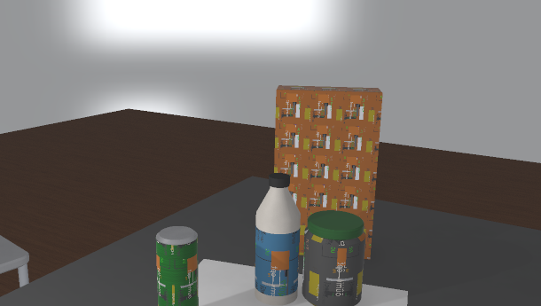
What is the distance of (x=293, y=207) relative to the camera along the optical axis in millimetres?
743

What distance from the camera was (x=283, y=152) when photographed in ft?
2.893

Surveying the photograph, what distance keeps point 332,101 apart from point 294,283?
29.3cm

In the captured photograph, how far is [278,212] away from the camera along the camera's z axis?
0.732 meters

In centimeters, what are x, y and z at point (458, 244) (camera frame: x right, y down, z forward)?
(34.6, 16.9, 99.2)

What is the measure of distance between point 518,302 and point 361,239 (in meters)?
0.265

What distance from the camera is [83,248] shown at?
272.9 cm

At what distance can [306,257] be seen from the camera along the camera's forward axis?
75.7cm

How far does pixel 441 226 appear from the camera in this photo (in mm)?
1074

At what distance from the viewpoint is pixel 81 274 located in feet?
2.729

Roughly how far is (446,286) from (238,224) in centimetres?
40.7

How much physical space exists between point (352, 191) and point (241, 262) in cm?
22.2

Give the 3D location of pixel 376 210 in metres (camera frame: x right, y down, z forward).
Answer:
(0.228, 0.125, 1.152)

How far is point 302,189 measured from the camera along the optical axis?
89.5cm

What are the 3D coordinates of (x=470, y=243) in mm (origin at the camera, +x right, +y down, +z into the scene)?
(370, 168, 997)

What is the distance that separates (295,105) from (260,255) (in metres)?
0.254

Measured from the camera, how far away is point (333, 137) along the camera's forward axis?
86.9 centimetres

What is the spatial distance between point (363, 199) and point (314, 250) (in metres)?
0.189
